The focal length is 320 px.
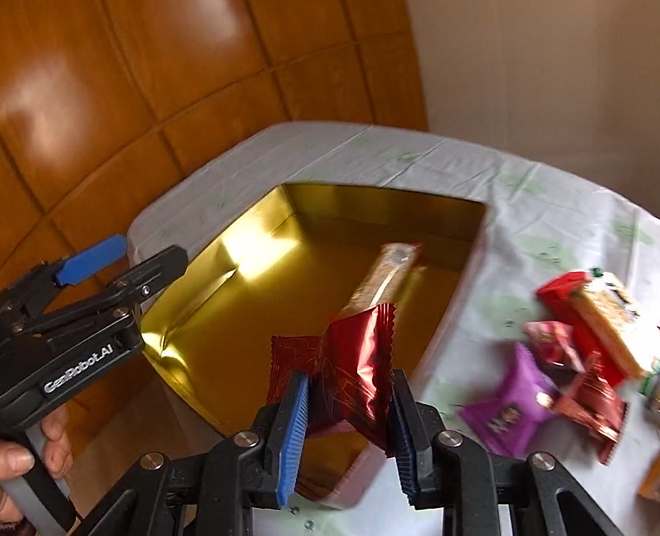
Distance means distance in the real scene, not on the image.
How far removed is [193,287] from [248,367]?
13.1 cm

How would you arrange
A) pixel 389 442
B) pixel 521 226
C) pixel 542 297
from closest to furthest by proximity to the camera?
1. pixel 389 442
2. pixel 542 297
3. pixel 521 226

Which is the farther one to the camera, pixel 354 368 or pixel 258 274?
pixel 258 274

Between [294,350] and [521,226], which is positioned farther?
[521,226]

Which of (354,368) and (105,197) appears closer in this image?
(354,368)

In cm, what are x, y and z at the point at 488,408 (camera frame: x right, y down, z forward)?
(10.0, 8.8, 16.8)

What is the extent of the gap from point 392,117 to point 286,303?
47.46 inches

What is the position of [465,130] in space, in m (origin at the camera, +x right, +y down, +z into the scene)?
(0.626, -0.665, 1.299)

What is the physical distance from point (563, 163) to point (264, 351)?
1352 mm

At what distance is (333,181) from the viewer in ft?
1.56

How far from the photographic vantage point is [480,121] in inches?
47.52

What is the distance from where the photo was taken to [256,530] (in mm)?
161

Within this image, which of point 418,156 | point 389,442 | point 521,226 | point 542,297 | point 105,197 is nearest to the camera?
point 389,442

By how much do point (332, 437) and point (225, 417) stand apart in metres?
0.10

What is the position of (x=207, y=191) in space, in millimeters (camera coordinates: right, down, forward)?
(-257, -164, 618)

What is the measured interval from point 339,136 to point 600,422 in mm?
633

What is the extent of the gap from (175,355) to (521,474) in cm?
33.5

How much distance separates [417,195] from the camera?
30.5 cm

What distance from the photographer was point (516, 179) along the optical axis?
0.36 metres

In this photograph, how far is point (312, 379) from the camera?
0.12 metres

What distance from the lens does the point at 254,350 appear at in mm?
285

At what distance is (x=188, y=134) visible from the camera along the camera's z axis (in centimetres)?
76.1

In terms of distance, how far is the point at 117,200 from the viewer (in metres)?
0.69
